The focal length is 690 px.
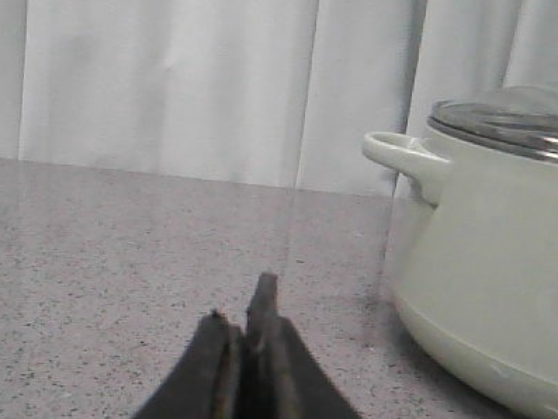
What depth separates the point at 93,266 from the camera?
0.487 metres

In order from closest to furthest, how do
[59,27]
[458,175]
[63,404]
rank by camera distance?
[63,404], [458,175], [59,27]

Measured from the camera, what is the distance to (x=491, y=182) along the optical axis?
32.8cm

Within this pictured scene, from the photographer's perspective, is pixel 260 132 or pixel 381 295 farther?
pixel 260 132

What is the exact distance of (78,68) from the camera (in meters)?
0.753

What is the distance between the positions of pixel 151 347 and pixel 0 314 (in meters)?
0.094

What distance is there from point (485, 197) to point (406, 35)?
1.534 feet

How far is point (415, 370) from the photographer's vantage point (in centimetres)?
38.3

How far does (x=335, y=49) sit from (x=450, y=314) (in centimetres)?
46.6

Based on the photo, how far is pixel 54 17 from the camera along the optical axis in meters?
0.735

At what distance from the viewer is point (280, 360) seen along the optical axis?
10.4 cm

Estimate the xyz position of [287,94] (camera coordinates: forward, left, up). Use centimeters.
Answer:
(77.2, -0.9, 12.8)

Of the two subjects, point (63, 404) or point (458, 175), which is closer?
point (63, 404)

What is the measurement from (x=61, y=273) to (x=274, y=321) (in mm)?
380

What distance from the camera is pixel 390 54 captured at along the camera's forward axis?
76.1 centimetres

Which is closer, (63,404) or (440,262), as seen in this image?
(63,404)

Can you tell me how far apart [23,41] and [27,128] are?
0.096 metres

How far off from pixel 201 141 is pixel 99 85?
0.129 meters

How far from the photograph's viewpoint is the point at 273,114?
2.557 feet

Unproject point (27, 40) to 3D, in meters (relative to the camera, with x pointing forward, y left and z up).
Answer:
(0.740, 0.273, 0.183)

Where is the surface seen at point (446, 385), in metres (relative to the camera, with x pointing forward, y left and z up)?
(0.369, -0.088, -0.093)

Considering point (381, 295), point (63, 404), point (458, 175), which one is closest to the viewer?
point (63, 404)

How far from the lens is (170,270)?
0.494m
